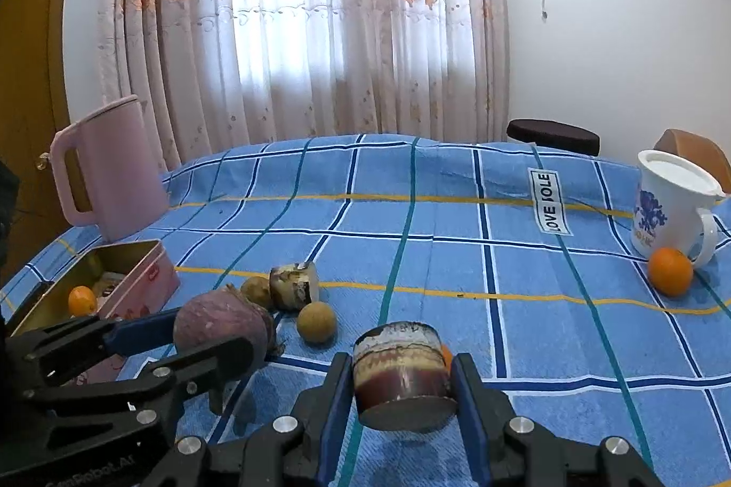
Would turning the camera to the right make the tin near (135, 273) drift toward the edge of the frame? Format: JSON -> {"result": "yes"}
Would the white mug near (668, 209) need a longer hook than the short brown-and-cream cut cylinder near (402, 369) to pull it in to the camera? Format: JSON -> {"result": "yes"}
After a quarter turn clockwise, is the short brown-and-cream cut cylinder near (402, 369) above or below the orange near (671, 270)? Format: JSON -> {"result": "above"}
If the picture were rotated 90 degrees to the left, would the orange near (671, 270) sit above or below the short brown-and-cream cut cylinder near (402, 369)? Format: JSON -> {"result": "above"}
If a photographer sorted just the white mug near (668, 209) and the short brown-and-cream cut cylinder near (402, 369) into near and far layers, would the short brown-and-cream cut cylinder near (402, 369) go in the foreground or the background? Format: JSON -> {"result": "the foreground"}
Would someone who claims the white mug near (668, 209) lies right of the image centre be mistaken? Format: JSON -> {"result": "no"}
